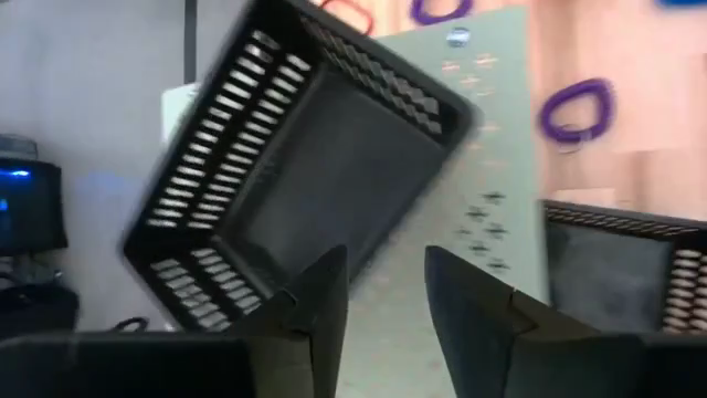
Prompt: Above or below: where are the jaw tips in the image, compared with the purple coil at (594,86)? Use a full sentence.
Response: In the image, the jaw tips are below the purple coil at (594,86).

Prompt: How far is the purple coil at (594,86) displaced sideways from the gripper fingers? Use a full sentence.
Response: The lateral move that lines the hand up with the purple coil at (594,86) is 175mm right.

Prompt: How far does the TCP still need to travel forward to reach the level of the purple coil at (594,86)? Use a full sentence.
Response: Moving straight along its axis, the tool tip reaches the level of the purple coil at (594,86) after 194mm.

